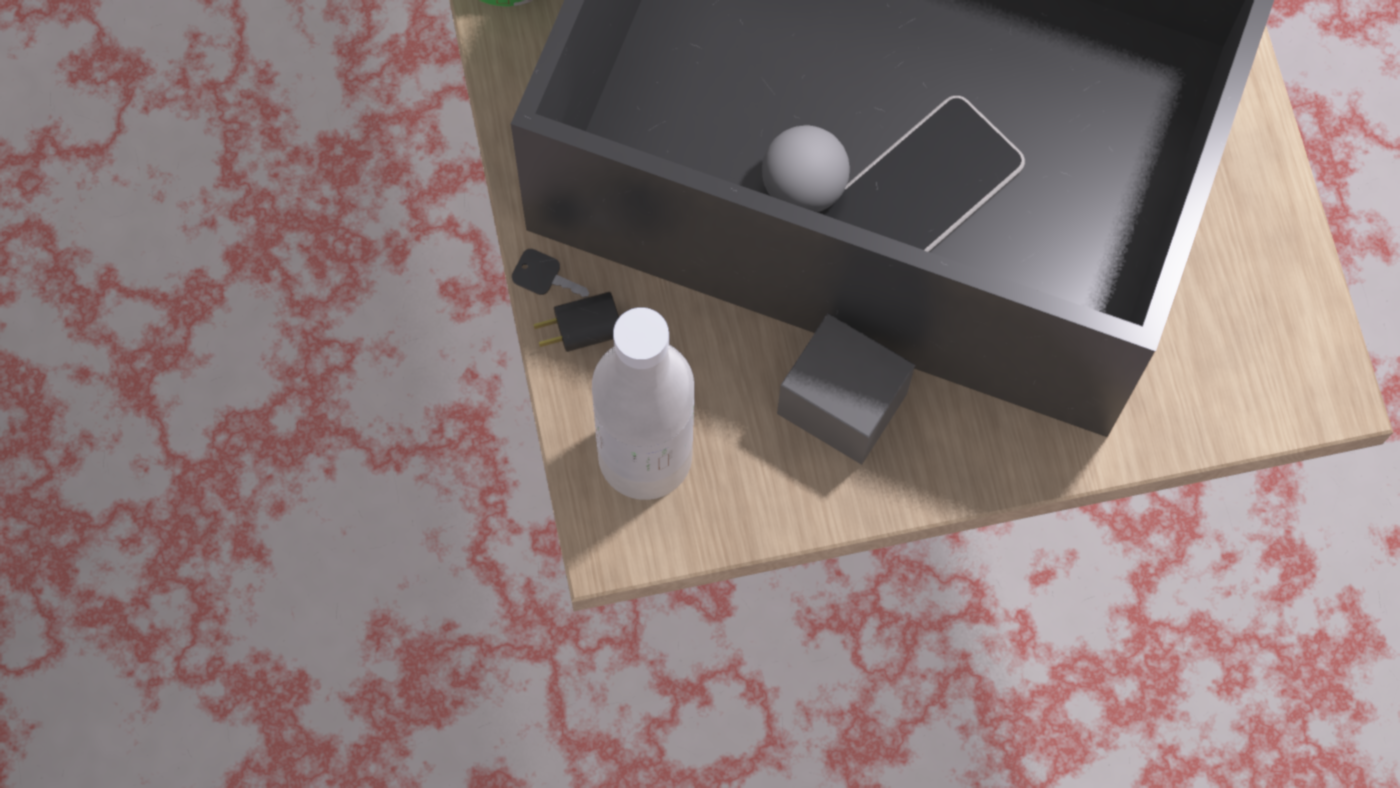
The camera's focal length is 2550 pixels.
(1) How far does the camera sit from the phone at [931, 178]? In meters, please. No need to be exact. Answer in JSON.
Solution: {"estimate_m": 1.7}
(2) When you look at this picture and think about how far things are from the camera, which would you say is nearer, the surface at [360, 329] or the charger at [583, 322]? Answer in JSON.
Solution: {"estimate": "charger at [583, 322]"}
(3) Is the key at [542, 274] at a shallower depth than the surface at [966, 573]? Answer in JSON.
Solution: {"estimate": true}
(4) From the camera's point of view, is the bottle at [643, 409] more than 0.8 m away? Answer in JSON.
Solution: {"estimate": true}
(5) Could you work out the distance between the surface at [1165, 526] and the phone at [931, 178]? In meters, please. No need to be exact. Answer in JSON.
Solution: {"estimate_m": 1.0}
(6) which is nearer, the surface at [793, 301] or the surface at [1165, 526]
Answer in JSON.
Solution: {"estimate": "surface at [793, 301]"}
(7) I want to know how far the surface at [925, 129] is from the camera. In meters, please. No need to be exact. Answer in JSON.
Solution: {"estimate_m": 1.7}
